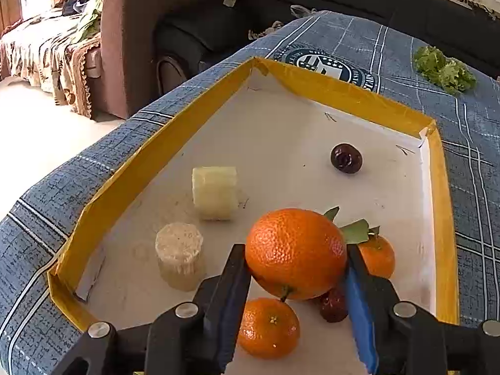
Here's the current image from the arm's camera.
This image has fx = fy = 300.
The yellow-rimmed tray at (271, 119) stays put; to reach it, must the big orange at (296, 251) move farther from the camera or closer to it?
farther
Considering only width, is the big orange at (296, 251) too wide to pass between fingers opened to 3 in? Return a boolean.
false
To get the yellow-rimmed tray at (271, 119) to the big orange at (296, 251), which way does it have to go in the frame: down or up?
down
